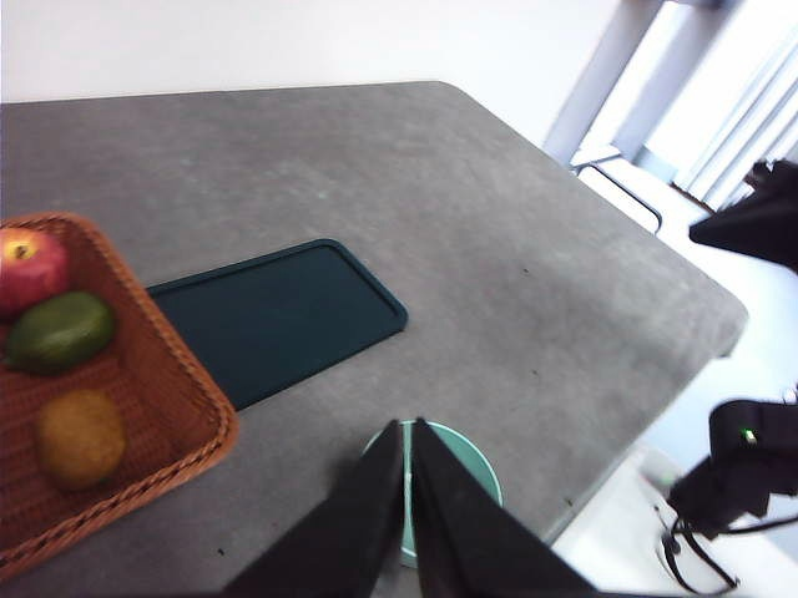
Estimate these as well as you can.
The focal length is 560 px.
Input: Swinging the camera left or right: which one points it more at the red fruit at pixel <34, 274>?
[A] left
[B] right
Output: [A] left
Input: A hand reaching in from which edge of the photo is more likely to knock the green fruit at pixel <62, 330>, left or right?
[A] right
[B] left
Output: [B] left
